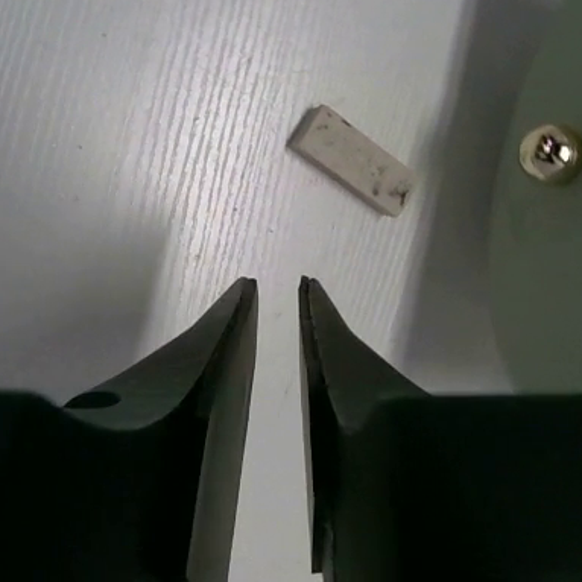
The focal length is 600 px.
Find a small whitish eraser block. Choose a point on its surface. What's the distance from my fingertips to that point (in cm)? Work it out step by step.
Where the fingertips would meet: pixel (276, 292), depth ≈ 14.9 cm
Small whitish eraser block: pixel (325, 140), depth ≈ 23.6 cm
Ahead = object depth - fingertip depth = 23.6 - 14.9 = 8.7 cm
Right of the fingertips ≈ 1.6 cm
Down from the fingertips ≈ -5.0 cm
Total distance = √(ahead² + right² + down²) = √(8.7² + 1.6² + (-5.0)²) = 10.2 cm
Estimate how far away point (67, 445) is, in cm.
3.9
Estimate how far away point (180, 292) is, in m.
0.232
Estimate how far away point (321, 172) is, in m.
0.248
